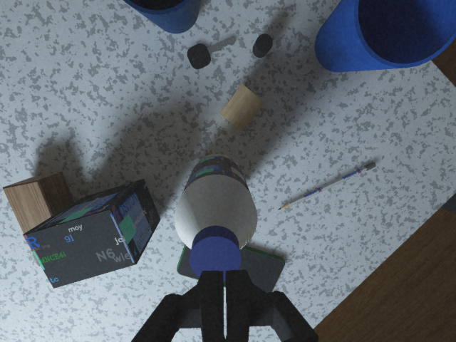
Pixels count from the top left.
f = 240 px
fingertip aim correction toward the key = left 1.8 cm, then up 13.9 cm
fingertips to the block at [242, 107] = 17.3 cm
fingertip aim correction toward the point at [105, 340] = left 18.0 cm, then down 26.0 cm
distance from fingertips to the cap = 22.3 cm
vertical error from the gripper's centerline to the bottle, wrist view = up 1.6 cm
sideways alignment to the bottle = left 0.5 cm
